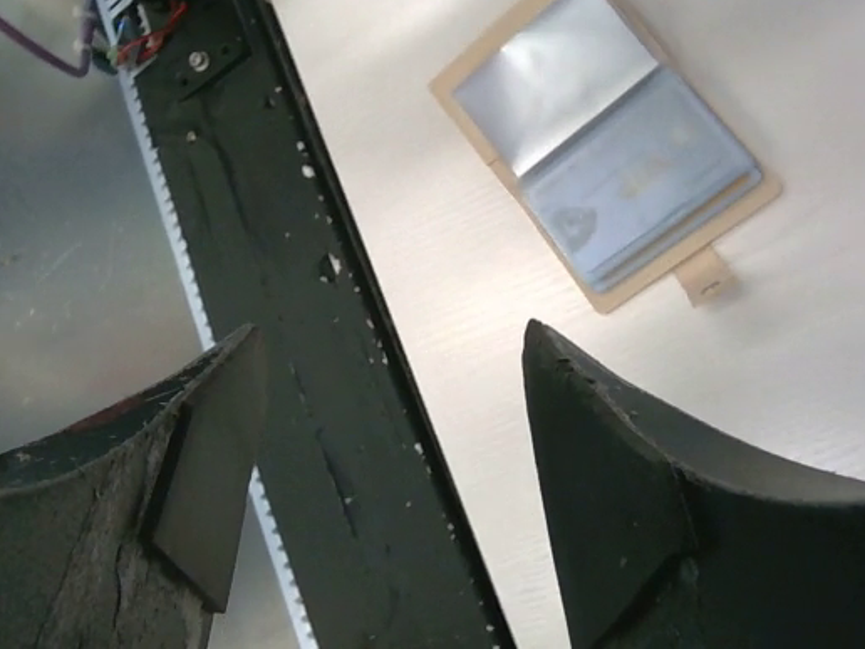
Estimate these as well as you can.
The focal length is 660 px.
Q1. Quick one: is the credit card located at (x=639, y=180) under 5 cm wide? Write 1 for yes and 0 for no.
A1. 0

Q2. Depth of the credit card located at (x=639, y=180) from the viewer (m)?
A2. 0.320 m

